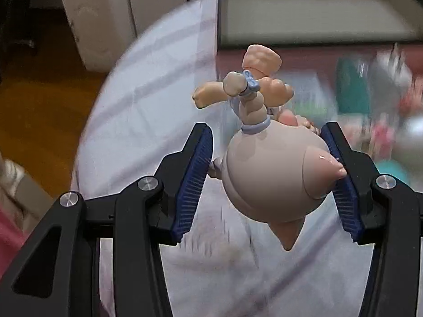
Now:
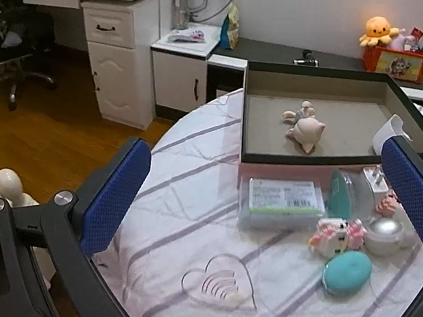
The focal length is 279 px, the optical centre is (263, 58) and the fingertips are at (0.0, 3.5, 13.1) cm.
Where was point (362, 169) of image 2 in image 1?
[376, 52]
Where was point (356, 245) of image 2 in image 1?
[385, 154]
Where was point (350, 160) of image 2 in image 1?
[357, 44]
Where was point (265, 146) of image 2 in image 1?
[249, 37]
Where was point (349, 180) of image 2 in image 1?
[362, 67]
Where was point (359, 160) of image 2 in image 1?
[369, 43]
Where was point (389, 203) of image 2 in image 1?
[416, 99]
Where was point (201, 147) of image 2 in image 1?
[171, 52]
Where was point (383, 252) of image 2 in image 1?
[419, 164]
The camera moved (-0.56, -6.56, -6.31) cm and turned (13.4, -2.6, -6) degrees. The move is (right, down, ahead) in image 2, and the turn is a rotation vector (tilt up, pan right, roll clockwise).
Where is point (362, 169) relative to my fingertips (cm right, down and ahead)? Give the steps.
Same point in image 1: (376, 52)
Lens distortion: too large to triangulate
Estimated depth ≈ 28.6 cm
Right of the camera ≈ 11.3 cm
Down from the camera ≈ 12.7 cm
From the fingertips = (right, down, depth) − fingertips = (11.3, 12.7, 28.6) − (0.0, 3.5, 13.1) = (11.3, 9.2, 15.5) cm
Is that point where the fingertips would close? no
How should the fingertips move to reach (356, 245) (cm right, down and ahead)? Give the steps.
Same point in image 1: (385, 154)
Lens distortion: too large to triangulate
Estimated depth ≈ 21.8 cm
Right of the camera ≈ 9.2 cm
Down from the camera ≈ 18.5 cm
From the fingertips = (right, down, depth) − fingertips = (9.2, 18.5, 21.8) − (0.0, 3.5, 13.1) = (9.2, 15.0, 8.7) cm
Is that point where the fingertips would close? no
